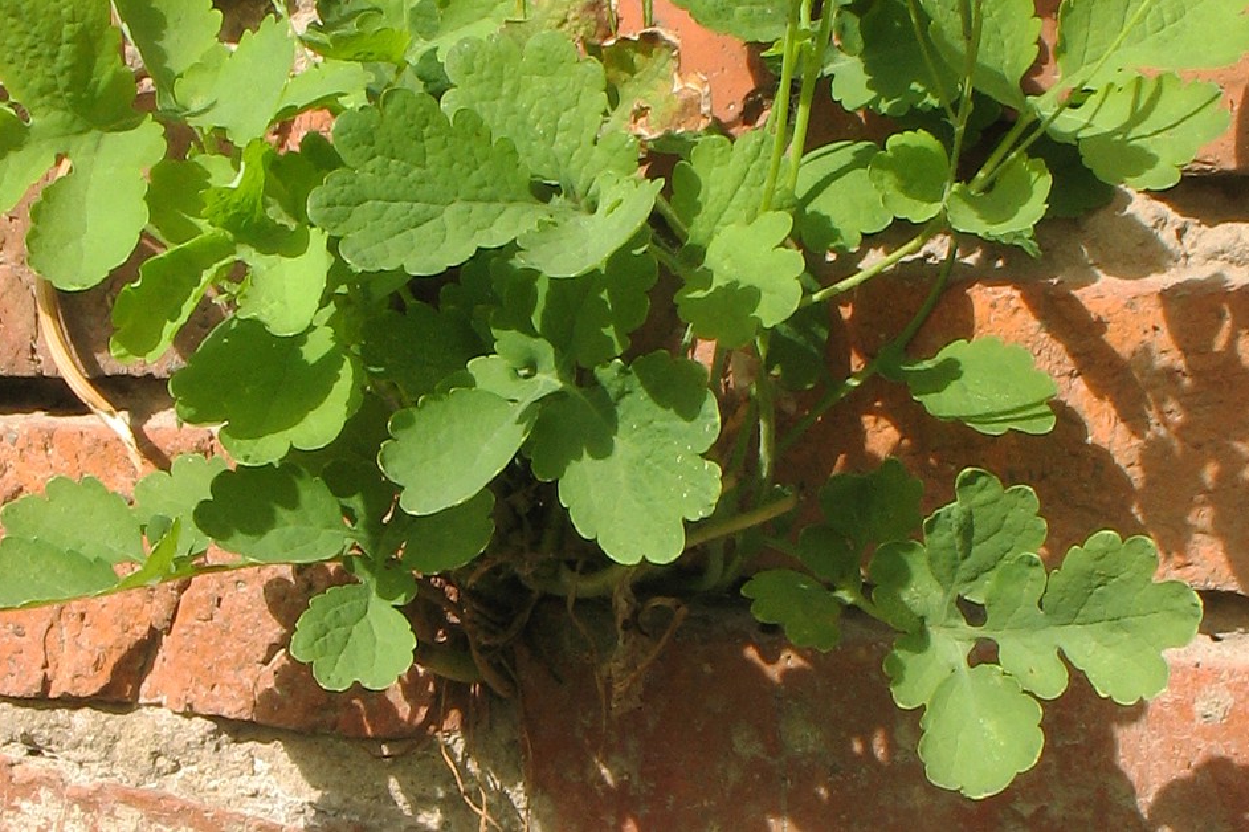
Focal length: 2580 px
distance from camera to the lobed leaf at column 420, row 188 - 51.0 centimeters
proximity winner the weathered brick at column 201, row 771 vs the green leaf at column 1017, row 627 - The green leaf
the green leaf at column 1017, row 627 physical width - 6.4 centimeters
the lobed leaf at column 420, row 188 real width - 4.4 centimeters
the green stem at column 881, row 354 width across - 0.3 centimeters
